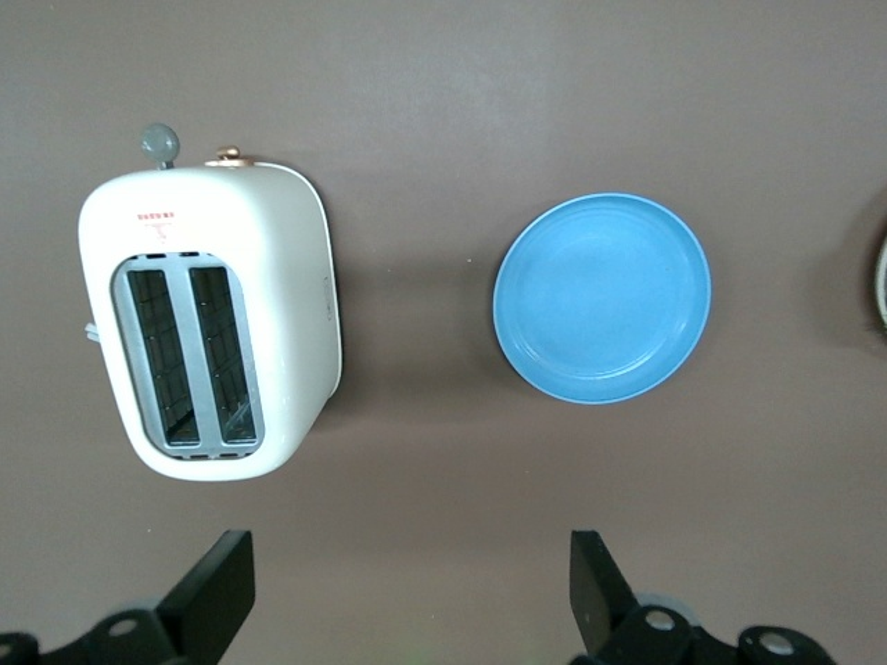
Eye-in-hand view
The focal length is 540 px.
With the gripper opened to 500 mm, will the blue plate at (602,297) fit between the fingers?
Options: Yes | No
Yes
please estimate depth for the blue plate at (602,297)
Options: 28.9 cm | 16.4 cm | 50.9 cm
50.9 cm
